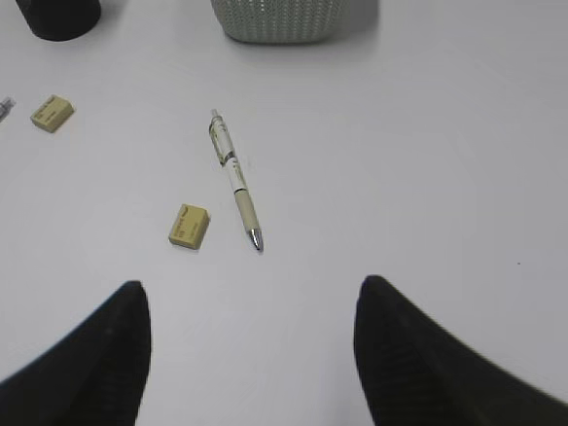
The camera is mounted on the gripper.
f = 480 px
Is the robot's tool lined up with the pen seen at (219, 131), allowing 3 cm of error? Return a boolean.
false
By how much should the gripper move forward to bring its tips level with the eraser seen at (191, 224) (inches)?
9.3 in in the pointing direction.
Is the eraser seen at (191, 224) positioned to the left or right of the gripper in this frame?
left
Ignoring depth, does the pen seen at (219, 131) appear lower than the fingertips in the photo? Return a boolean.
False.
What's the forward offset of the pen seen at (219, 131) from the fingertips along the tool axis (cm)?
31.5 cm.
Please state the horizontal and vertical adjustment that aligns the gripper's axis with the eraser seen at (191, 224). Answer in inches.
It's 1.8 in to the left and 3.4 in down in the gripper's frame.
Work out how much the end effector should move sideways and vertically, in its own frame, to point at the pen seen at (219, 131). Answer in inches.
In the gripper frame, pointing the fingers straight at the pen seen at (219, 131) calls for a shift of 1.0 in to the left and 1.3 in down.
